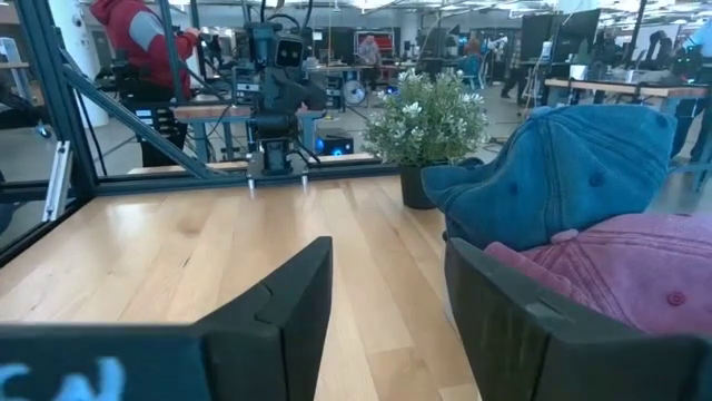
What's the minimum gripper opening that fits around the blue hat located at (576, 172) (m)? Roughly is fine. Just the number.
0.09
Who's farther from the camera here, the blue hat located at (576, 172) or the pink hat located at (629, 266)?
blue hat
